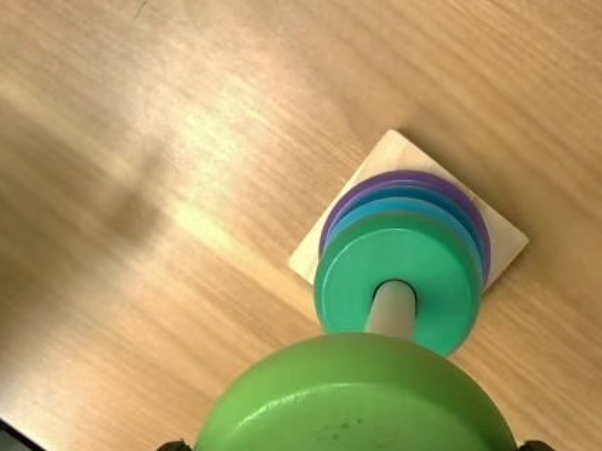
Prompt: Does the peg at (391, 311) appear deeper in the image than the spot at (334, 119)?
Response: no

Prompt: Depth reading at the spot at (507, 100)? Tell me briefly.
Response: Depth: 26.1 centimeters.

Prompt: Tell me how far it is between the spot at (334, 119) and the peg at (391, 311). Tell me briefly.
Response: About 14.1 centimeters, straight-line.

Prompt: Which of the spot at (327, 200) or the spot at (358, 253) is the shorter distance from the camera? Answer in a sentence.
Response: The spot at (358, 253) is closest.

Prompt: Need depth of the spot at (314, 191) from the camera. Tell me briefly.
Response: Around 28.7 centimeters.

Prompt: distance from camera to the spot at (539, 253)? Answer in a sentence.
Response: That's 26.8 centimeters.

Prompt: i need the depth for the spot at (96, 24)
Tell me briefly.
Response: Approximately 29.7 centimeters.

